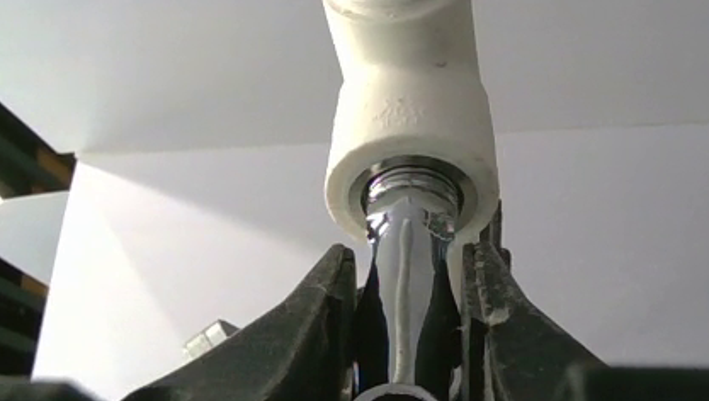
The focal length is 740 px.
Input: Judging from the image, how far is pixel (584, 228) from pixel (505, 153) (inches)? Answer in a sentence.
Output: Pixel (584, 228) and pixel (505, 153) are 5.4 in apart.
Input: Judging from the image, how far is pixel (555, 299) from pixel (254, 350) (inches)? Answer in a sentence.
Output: Pixel (555, 299) and pixel (254, 350) are 30.5 in apart.
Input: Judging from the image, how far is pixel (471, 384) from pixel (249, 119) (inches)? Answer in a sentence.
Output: Pixel (471, 384) and pixel (249, 119) are 33.4 in apart.
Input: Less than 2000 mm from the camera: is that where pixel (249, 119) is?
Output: yes
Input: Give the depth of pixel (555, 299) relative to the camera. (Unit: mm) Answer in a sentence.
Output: Pixel (555, 299) has a depth from the camera of 822 mm.
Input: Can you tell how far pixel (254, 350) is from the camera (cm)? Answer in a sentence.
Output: The depth of pixel (254, 350) is 9.2 cm.
